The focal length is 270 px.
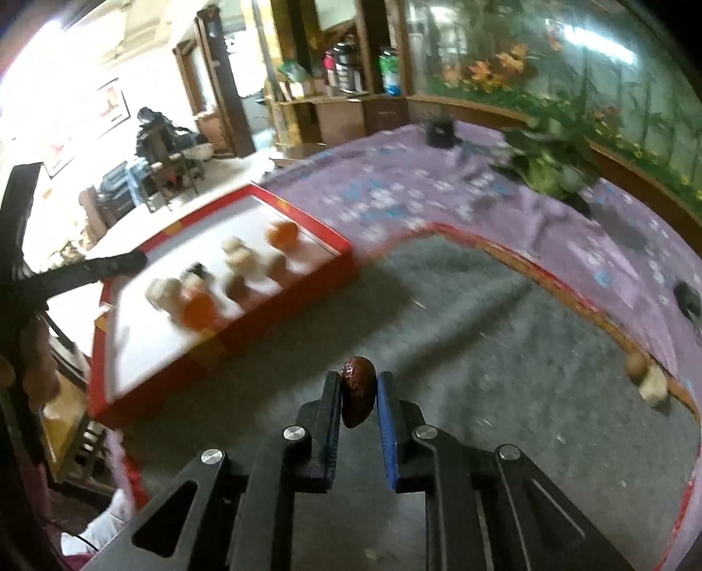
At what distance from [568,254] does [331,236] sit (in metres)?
0.249

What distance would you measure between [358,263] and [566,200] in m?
0.323

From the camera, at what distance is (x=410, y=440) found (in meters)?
0.072

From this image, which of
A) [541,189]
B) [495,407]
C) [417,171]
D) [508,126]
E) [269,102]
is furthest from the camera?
[269,102]

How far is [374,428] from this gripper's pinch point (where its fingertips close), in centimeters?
3.7

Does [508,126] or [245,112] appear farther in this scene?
[245,112]

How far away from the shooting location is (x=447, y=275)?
0.704 feet

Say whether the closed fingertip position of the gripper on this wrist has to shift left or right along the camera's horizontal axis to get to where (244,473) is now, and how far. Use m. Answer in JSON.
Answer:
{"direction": "left", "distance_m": 0.031}

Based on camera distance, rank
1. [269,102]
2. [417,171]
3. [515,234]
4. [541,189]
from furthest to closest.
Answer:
[269,102] → [417,171] → [541,189] → [515,234]

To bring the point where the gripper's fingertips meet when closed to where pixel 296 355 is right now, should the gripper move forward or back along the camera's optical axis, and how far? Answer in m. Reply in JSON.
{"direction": "forward", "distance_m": 0.054}

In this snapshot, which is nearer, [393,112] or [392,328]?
[392,328]

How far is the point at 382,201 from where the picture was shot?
0.311 m

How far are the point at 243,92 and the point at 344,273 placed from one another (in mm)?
4647

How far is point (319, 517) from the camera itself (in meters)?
0.118

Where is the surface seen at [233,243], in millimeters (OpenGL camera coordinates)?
(-125, 72, -255)

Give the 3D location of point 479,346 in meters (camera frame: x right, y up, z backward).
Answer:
(0.087, -0.023, -0.172)

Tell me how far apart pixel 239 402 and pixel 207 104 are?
183.14 inches

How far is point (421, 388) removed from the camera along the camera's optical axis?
159 millimetres

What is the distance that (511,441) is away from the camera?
0.129 m

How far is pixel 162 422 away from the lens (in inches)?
6.11

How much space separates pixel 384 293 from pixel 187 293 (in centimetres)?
16.0

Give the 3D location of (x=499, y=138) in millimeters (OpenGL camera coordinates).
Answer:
(331, 397, -457)

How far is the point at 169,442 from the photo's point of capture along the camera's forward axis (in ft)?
0.479

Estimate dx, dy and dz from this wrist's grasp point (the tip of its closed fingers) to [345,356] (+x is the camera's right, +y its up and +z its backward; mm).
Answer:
(-7, 7, -51)

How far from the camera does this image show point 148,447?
141 millimetres

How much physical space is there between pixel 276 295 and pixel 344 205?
0.596 feet
